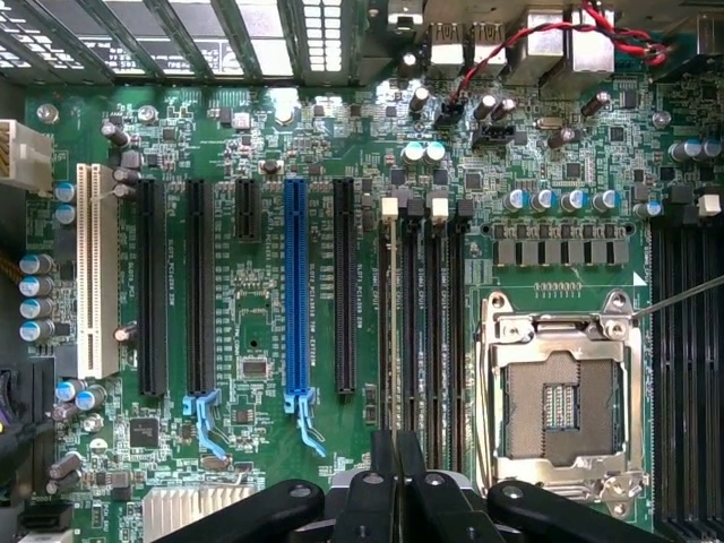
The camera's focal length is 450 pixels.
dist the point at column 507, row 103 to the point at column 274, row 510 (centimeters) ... 17.5
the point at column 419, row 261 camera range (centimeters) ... 19.5
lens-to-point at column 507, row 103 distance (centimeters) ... 18.7
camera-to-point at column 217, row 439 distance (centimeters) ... 19.2
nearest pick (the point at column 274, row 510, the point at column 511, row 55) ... point at column 274, row 510
